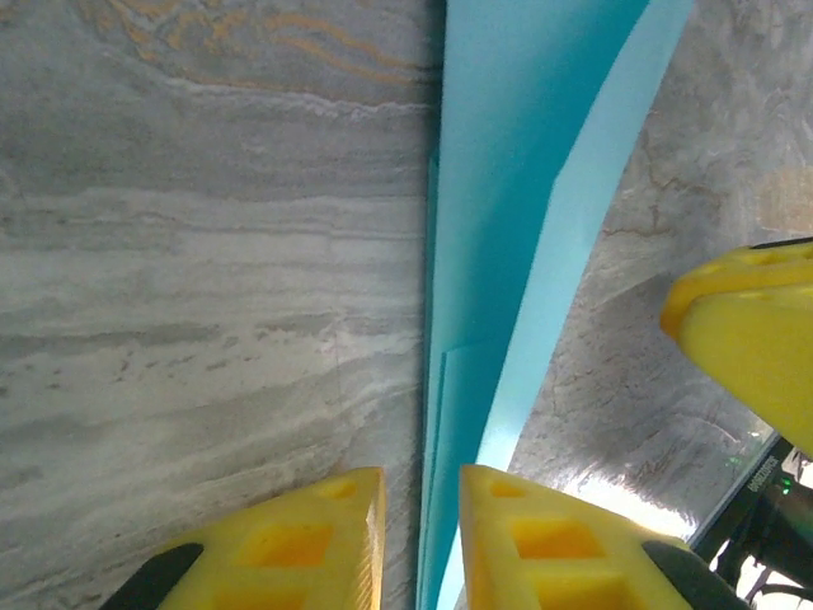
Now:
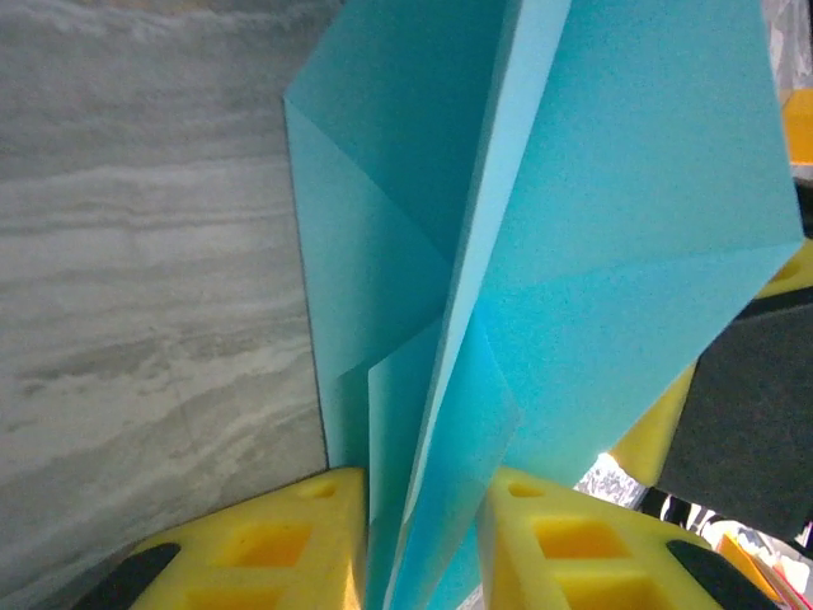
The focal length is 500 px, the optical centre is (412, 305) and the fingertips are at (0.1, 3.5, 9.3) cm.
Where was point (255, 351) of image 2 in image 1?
[388, 335]
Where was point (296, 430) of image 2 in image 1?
[406, 403]
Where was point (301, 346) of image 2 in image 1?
[417, 337]
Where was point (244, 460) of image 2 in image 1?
[369, 418]
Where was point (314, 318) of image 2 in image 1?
[429, 317]
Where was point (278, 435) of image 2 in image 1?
[394, 404]
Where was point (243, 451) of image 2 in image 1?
[369, 411]
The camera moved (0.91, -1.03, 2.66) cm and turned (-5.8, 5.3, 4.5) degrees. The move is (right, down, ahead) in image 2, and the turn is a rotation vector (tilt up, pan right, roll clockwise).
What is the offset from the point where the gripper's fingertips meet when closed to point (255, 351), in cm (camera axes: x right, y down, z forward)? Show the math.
Same point in image 1: (388, 335)
Lens distortion: small
With the camera's turn undone = (388, 335) rotated by (5.8, -5.3, -4.5) degrees = (342, 288)
Parallax in x = 342 - 255 = 87 px
Pixels from centre = 342 - 412 = -70 px
Depth = (focal length × move right - pixels from centre × move ahead) / parallax = (500 × 0.91 - (-70) × 2.66) / 87 = (455 - (-186.2)) / 87 = 641.2 / 87 = 7.4 cm
Right of the camera = (x - centre x) × depth / focal length = (255 - 412) × 7.4 / 500 = -2.3 cm
Down from the camera = (y - centre y) × depth / focal length = (351 - 305) × 7.4 / 500 = 0.7 cm
From the fingertips = (right, down, depth) - fingertips = (-2.3, 0.7, 7.4) - (0.1, 3.5, 9.3) = (-2.4, -2.8, -1.9) cm
Between the fingers? no
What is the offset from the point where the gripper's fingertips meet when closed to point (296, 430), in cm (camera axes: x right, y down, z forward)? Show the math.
Same point in image 1: (406, 403)
Lens distortion: small
With the camera's turn undone = (406, 403) rotated by (5.8, -5.3, -4.5) degrees = (366, 354)
Parallax in y = 354 - 430 = -76 px
Pixels from centre = 354 - 305 = 49 px
Depth = (focal length × move down - pixels from centre × move ahead) / parallax = (500 × (-1.03) - 49 × 2.66) / (-76) = (-515 - 130.34) / (-76) = -645.34 / (-76) = 8.5 cm
Right of the camera = (x - centre x) × depth / focal length = (296 - 412) × 8.5 / 500 = -2.0 cm
Down from the camera = (y - centre y) × depth / focal length = (430 - 305) × 8.5 / 500 = 2.1 cm
From the fingertips = (right, down, depth) - fingertips = (-2.0, 2.1, 8.5) - (0.1, 3.5, 9.3) = (-2.1, -1.4, -0.8) cm
Between the fingers? maybe
